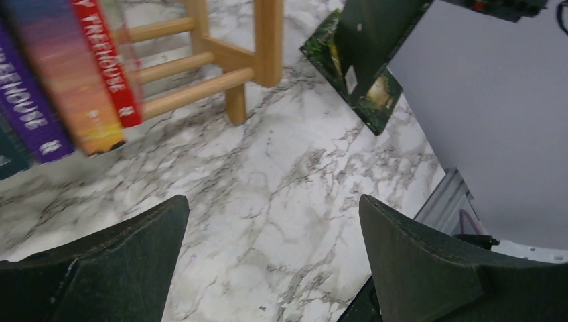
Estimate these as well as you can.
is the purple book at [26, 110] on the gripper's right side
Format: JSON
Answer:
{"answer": false}
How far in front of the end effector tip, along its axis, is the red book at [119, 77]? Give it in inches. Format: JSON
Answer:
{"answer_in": 3.2}
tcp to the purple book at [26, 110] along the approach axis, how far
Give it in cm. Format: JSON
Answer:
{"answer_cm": 4.2}
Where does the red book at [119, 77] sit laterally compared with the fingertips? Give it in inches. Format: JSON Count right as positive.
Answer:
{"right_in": -4.0}
